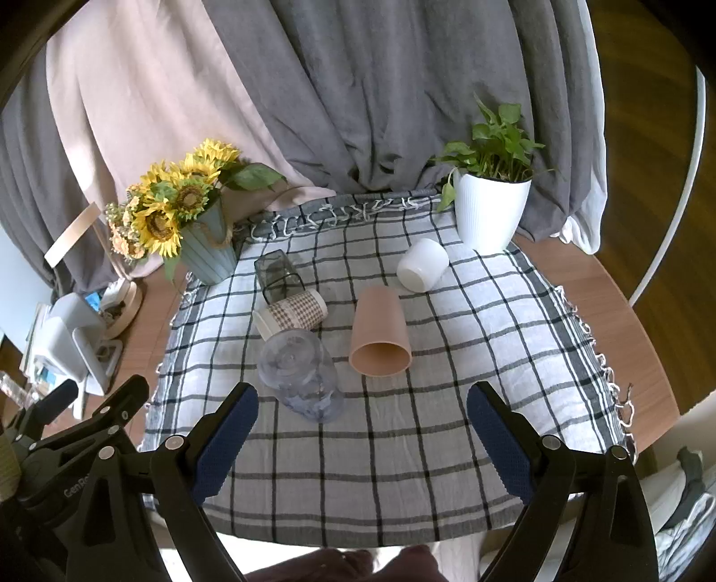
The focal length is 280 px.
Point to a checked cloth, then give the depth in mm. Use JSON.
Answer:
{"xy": [402, 439], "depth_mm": 289}

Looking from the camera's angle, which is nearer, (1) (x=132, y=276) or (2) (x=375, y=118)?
(2) (x=375, y=118)

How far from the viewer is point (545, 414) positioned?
270 mm

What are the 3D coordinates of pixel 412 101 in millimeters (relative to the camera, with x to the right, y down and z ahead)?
(88, -354, 373)

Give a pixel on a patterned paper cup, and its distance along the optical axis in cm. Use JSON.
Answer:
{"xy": [293, 313], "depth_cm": 36.1}

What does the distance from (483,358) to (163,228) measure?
50.5 centimetres

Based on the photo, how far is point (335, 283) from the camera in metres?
0.469

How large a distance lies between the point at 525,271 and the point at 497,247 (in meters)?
0.069

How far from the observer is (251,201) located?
559 mm

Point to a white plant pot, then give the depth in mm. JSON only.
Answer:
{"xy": [490, 210], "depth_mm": 393}

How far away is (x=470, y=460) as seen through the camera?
0.257 m

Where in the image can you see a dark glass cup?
(278, 276)

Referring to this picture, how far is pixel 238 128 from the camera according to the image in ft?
1.386

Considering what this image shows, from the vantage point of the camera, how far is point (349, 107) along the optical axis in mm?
415

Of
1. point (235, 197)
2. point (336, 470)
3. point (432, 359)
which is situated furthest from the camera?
point (235, 197)

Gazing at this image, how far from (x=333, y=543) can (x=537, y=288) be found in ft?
1.543

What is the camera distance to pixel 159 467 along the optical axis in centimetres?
5.4

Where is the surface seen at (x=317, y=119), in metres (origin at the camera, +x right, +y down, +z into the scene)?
(-0.079, -0.345, 0.416)

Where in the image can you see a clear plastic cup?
(302, 378)

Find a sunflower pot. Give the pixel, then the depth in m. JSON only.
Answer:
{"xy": [210, 250], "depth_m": 0.457}

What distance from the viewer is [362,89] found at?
0.395m

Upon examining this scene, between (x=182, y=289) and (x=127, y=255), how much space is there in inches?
8.62

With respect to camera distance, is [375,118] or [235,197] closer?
[375,118]
